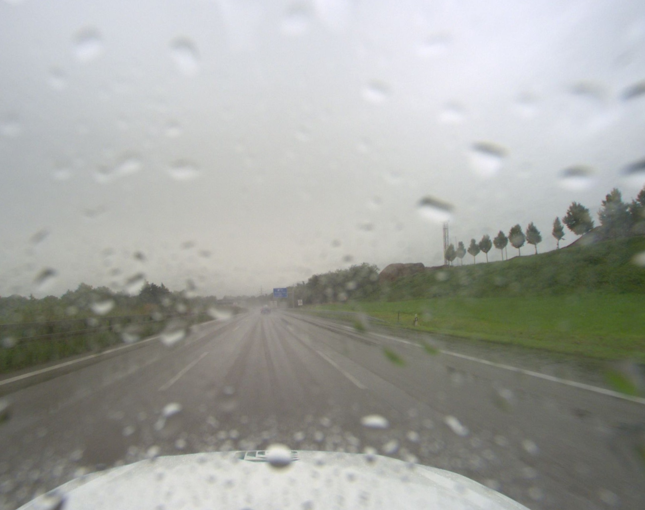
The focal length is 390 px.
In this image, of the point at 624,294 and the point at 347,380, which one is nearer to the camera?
the point at 347,380

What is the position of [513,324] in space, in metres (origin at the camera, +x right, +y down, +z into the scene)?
(10.41, 4.01, 23.44)

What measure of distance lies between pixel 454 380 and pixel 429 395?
143 cm

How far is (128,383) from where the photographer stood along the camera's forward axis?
7.06m

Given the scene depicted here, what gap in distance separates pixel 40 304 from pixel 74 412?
834 centimetres

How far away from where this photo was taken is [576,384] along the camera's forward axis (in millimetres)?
7638

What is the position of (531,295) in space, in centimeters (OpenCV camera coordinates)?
(2088, 445, 4368)

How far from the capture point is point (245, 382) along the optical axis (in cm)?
722

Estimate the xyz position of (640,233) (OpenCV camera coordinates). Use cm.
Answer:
(3757, -197, 5466)

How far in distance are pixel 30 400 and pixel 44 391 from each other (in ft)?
2.19

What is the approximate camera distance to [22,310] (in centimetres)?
1085

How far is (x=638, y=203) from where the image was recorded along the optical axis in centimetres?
4440

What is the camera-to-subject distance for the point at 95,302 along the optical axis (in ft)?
49.8

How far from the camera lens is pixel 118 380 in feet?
23.9

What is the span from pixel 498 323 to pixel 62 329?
2310cm

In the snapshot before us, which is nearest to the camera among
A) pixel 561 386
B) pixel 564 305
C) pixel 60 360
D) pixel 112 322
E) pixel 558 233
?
pixel 561 386

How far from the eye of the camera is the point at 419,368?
928 centimetres

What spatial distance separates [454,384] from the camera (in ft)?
24.2

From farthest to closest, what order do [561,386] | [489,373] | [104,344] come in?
[104,344], [489,373], [561,386]

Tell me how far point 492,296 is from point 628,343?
3781cm

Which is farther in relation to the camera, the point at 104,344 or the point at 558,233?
the point at 558,233

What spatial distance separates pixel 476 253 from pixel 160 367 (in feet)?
268

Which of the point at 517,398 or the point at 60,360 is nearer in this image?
the point at 517,398
